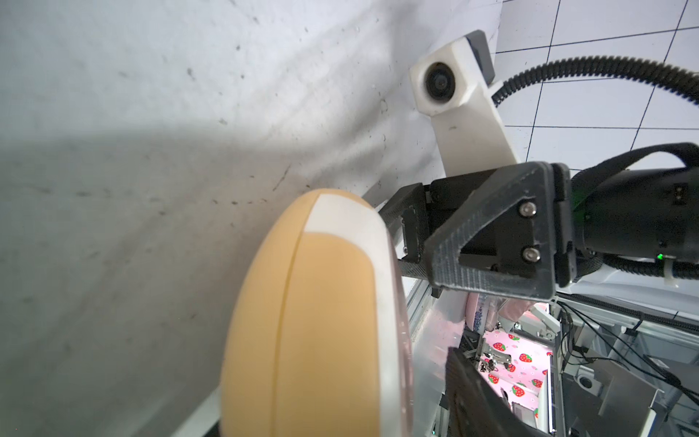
- is the point at (504, 182) more distant from the lens than the point at (486, 383)
- yes
- is the point at (495, 183) more distant from the lens than the point at (476, 407)
- yes
- is the point at (346, 41) more distant from the lens than the point at (201, 132)
- yes
- Could you estimate how far the point at (142, 286) is from the camera (millimeters)?
- About 65 mm from the camera.
